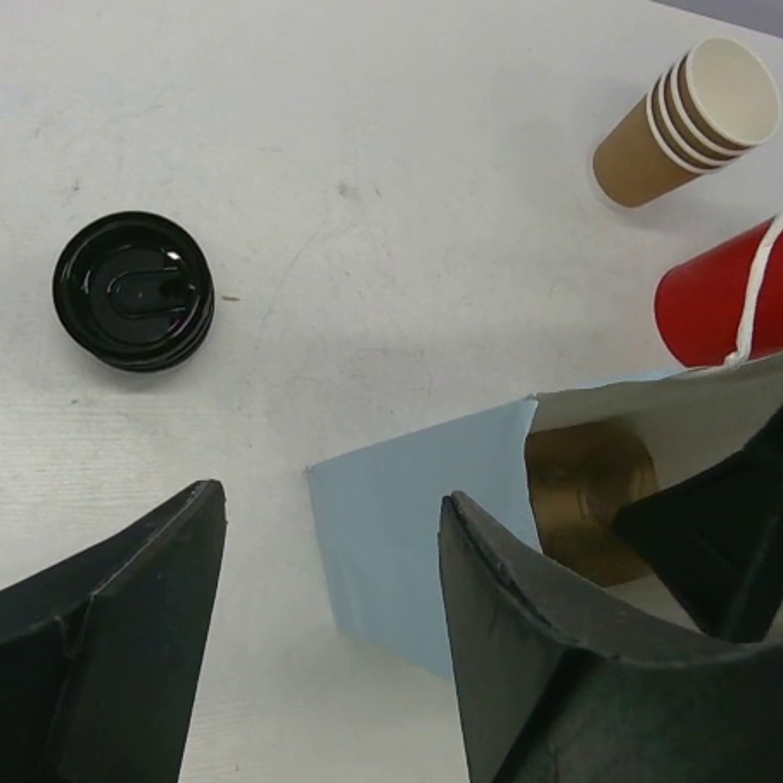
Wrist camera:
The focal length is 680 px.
[request] What's the sideways correction so the jaws line up with the black lids at [133, 291]? (Unit: centimeters) Number only. Use signs: + is right.
[reply] -12.9
[request] Estimate depth: the black lids at [133, 291]. (Unit: centimeters) Number only.
[reply] 40.4
